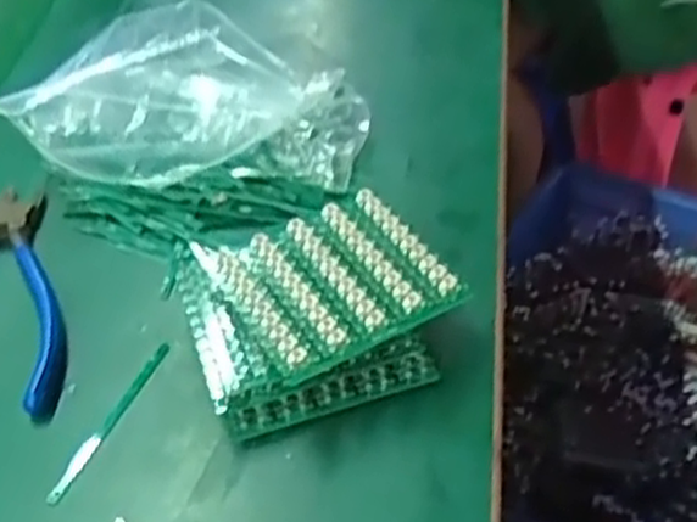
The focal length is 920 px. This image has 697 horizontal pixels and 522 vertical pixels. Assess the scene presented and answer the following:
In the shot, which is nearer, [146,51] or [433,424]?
[433,424]

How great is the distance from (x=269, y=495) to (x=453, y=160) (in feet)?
0.722

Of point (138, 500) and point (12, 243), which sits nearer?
point (138, 500)

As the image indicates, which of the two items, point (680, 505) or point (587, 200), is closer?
point (680, 505)

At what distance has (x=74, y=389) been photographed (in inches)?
16.12

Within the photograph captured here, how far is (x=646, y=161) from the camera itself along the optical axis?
1394mm

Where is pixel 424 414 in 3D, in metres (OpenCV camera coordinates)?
(0.032, 0.064, 0.381)

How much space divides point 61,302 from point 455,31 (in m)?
0.295

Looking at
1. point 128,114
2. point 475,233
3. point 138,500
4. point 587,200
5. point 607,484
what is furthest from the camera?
point 587,200

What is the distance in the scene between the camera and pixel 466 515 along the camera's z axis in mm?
346

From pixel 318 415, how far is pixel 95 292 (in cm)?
13.9

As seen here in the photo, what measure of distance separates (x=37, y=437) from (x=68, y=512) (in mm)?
46

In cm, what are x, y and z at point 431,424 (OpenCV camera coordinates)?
(3.5, 6.8, 37.8)

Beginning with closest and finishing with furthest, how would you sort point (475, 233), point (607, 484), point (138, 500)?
point (138, 500) < point (475, 233) < point (607, 484)

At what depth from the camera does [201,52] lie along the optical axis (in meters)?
0.501

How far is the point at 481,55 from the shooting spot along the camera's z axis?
0.575 meters

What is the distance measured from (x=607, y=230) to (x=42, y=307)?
0.758 m

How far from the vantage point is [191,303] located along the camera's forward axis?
0.404 m

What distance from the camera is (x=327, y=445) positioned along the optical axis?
1.226 ft

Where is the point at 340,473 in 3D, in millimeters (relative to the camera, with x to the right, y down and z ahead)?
(-3, 86, 366)

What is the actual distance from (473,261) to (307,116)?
0.441 feet

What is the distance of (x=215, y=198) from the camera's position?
1.564 feet

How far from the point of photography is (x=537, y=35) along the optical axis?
1.056m
